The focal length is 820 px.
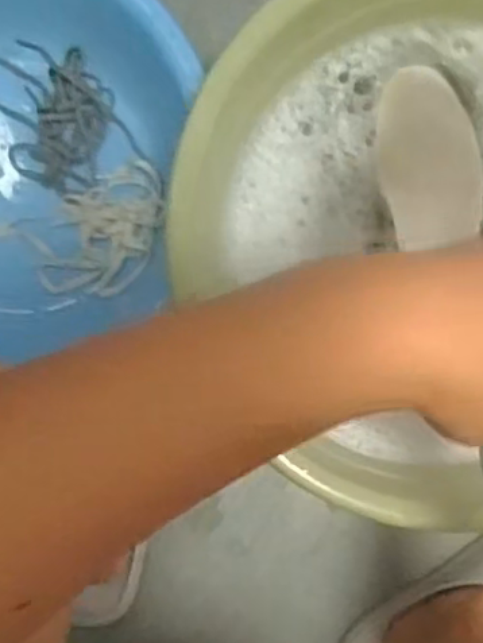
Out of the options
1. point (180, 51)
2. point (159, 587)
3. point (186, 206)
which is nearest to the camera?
point (186, 206)

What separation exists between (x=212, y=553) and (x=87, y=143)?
1.216 feet

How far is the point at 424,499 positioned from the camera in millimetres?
593

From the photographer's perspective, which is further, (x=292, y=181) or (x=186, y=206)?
(x=292, y=181)

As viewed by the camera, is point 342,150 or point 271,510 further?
point 271,510

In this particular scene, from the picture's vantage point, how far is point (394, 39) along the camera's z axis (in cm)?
65.8

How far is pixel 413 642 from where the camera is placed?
666 millimetres

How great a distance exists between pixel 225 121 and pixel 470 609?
42.2cm

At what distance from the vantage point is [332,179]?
2.141ft

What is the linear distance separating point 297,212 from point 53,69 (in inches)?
9.61

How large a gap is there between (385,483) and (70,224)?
340 millimetres

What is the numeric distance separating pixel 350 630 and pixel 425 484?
8.31 inches

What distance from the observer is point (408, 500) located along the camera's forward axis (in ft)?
1.94

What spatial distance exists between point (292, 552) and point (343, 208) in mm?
309

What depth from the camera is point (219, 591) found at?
0.72 m

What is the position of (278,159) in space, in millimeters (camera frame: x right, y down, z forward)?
(29, -120, 649)

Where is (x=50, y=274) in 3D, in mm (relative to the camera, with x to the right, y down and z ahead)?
(-163, -38, 720)

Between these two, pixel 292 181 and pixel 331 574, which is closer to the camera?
pixel 292 181

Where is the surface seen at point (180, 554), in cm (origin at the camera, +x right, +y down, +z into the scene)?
(-5.5, 20.9, 71.3)

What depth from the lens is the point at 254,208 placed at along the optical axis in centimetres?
65.2

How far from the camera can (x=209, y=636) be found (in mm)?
726

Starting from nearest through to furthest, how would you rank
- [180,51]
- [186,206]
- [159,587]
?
[186,206], [180,51], [159,587]

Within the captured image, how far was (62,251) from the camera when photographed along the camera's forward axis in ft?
2.34
